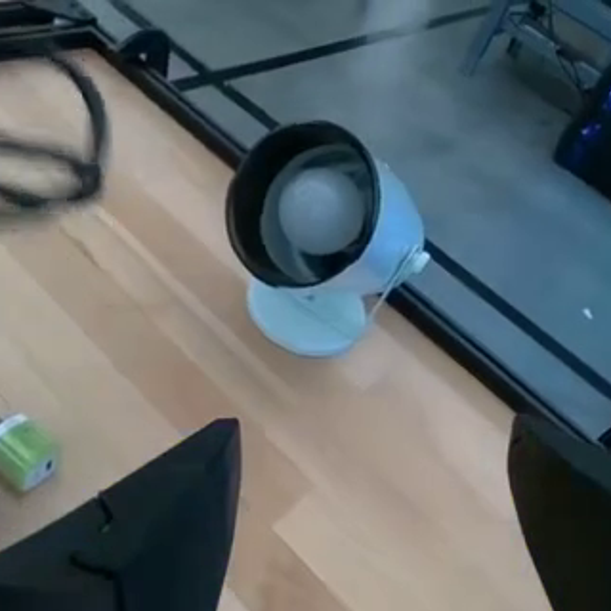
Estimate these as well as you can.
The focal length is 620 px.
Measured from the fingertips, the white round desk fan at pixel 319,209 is 31.9 cm away.
